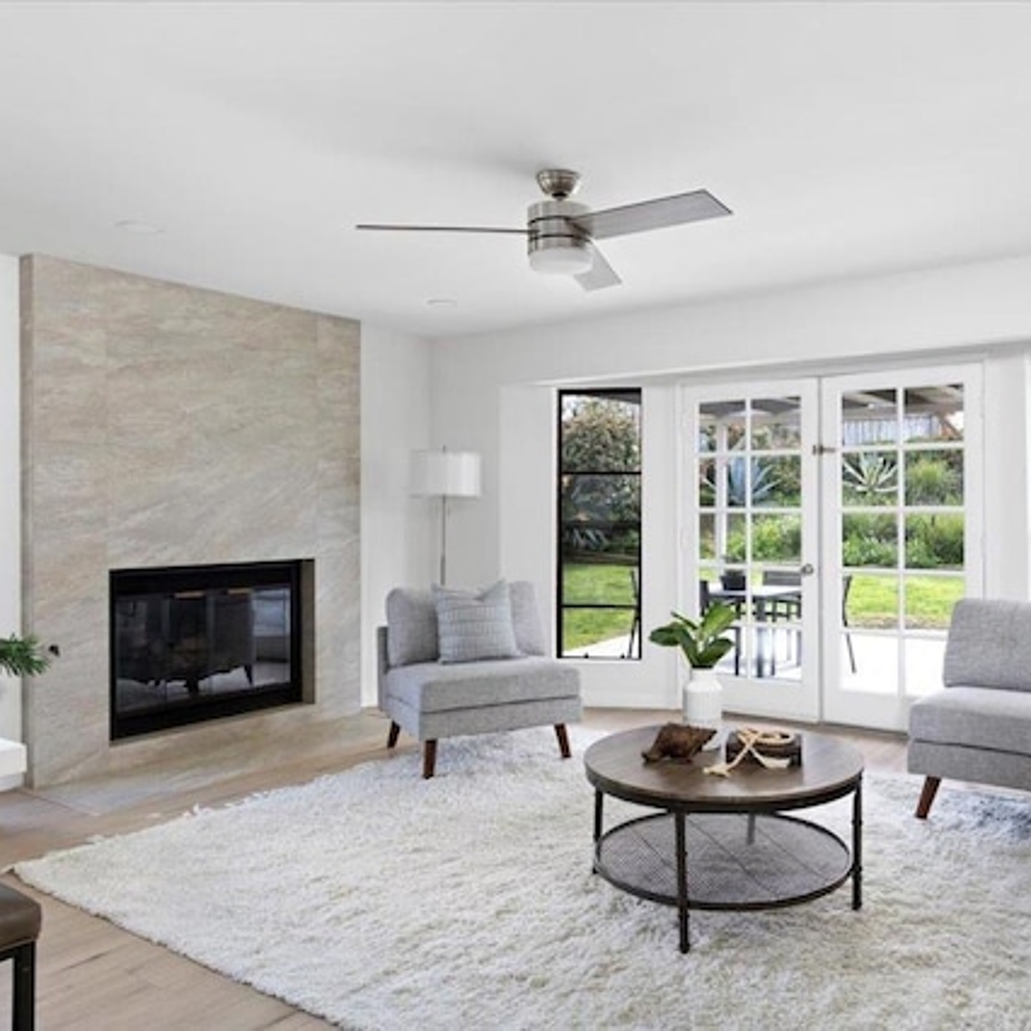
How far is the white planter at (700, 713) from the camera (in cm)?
352.7
